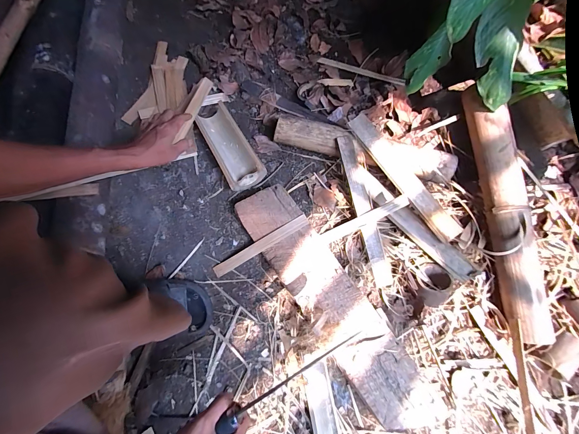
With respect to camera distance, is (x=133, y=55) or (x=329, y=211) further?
(x=133, y=55)

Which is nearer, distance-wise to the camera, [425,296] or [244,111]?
[425,296]

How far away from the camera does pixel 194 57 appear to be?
0.808 metres

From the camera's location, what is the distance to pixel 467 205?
0.695m

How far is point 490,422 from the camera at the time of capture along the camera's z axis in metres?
0.578

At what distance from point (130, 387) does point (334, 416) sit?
39.5cm

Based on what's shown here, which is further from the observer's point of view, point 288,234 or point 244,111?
point 244,111

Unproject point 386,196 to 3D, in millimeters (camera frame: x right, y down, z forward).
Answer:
(236, -51, 706)

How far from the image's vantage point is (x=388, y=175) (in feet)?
2.193

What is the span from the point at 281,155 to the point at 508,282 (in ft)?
1.880

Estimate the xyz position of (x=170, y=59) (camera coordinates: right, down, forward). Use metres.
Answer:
(-0.327, -0.433, 0.790)

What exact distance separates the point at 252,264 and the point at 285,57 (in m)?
0.630

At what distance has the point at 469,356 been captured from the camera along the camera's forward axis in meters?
0.613

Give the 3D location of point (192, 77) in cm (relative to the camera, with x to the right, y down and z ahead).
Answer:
(-26.2, -37.5, 77.4)

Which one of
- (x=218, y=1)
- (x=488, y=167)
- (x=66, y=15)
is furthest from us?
(x=218, y=1)

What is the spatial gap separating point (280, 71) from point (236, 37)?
0.515ft

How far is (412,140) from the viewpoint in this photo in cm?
76.8

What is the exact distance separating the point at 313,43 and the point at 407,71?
34.2 cm

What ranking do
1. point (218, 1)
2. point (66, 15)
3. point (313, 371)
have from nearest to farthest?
1. point (313, 371)
2. point (66, 15)
3. point (218, 1)

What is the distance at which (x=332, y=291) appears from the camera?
1.929 feet

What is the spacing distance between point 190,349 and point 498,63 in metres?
0.842

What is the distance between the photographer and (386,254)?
2.173 feet

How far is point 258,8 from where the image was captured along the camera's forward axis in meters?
0.903
